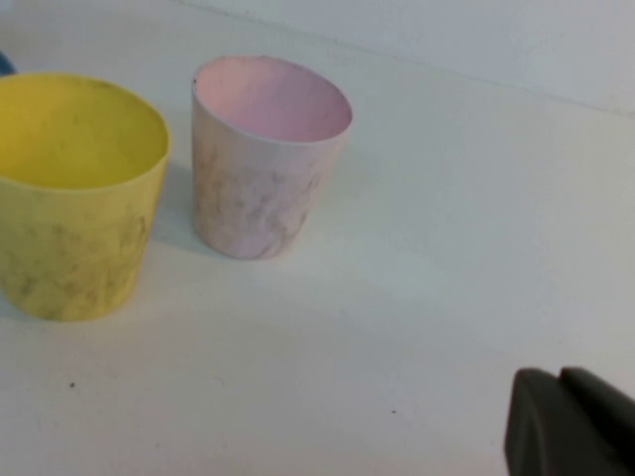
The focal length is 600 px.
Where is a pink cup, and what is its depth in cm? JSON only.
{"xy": [270, 121], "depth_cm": 33.3}
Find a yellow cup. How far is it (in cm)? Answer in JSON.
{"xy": [84, 146], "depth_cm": 27.5}
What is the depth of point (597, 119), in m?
0.622
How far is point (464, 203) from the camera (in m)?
0.436
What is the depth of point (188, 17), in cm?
53.3
